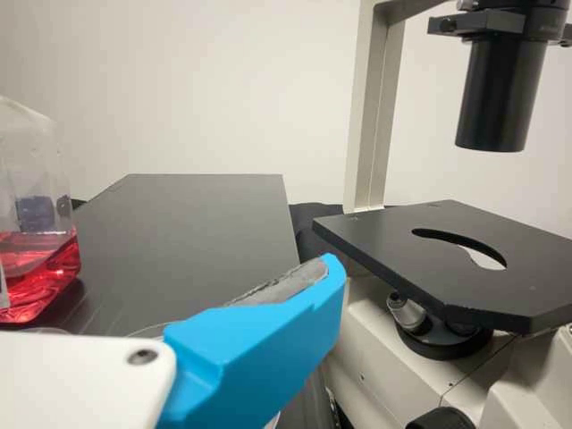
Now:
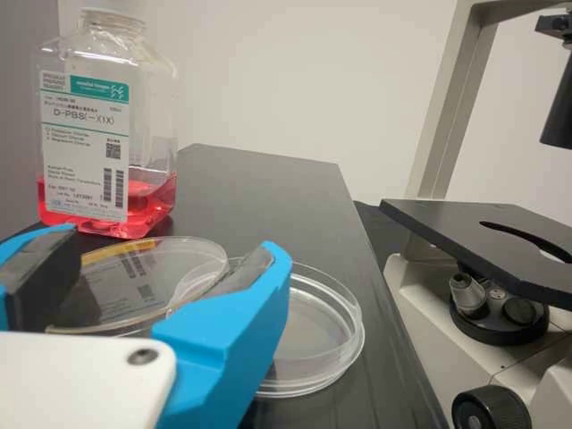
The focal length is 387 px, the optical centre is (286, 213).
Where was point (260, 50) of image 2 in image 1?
[192, 63]
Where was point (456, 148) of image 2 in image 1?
[384, 153]
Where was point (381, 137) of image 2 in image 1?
[329, 135]
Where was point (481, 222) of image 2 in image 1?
[413, 231]
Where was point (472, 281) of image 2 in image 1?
[407, 299]
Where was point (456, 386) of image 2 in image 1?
[410, 407]
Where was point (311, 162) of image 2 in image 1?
[253, 177]
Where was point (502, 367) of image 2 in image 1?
[450, 385]
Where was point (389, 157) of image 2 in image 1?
[340, 154]
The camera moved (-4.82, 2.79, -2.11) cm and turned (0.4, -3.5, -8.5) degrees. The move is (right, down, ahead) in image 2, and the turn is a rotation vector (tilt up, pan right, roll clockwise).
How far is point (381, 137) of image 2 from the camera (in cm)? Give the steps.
In image 1: (329, 135)
Lens distortion: small
With the camera's turn undone = (329, 135) rotated by (-0.4, 3.5, 8.5) degrees = (364, 146)
Disparity in x = 364 - 381 = -17 px
Pixels from centre = 364 - 286 = 78 px
Depth = (focal length · move right - pixels from centre · move ahead) / disparity = (387 · (-4.82) - 78 · (-2.11)) / (-17) = (-1865.34 - (-164.58)) / (-17) = -1700.76 / (-17) = 100.0 cm
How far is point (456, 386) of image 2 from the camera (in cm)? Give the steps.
In image 1: (410, 407)
Lens distortion: small
With the camera's turn undone = (410, 407) rotated by (-0.4, 3.5, 8.5) degrees = (406, 433)
Disparity in x = 406 - 456 = -50 px
Pixels from centre = 406 - 286 = 120 px
Depth = (focal length · move right - pixels from centre · move ahead) / disparity = (387 · (-4.82) - 120 · (-2.11)) / (-50) = (-1865.34 - (-253.2)) / (-50) = -1612.14 / (-50) = 32.2 cm
